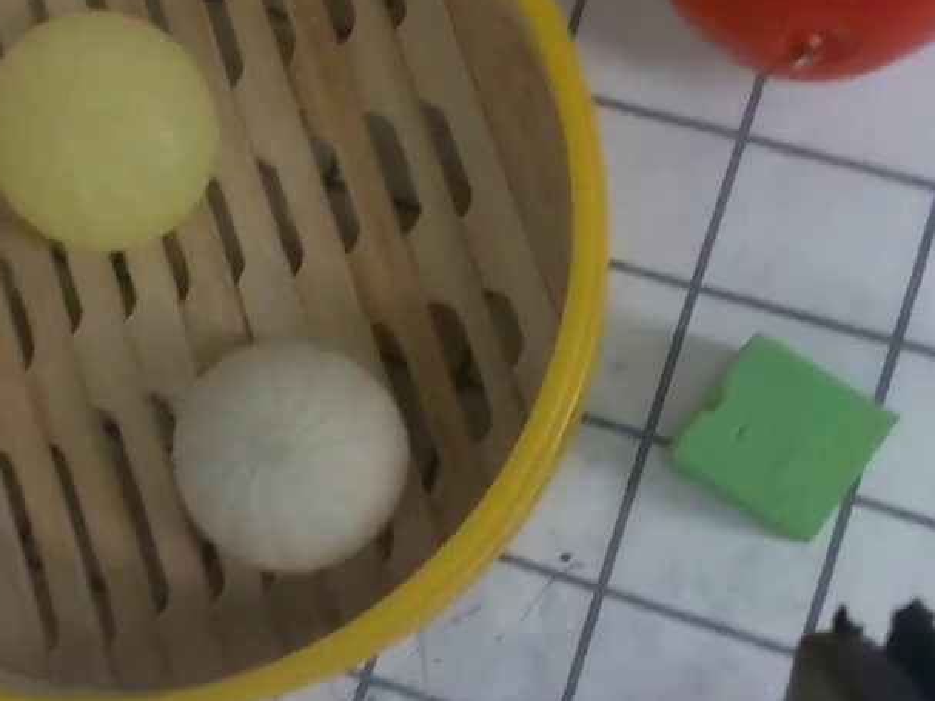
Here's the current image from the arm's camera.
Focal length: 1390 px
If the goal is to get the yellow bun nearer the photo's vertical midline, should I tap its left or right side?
Left.
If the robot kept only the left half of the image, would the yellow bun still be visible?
Yes.
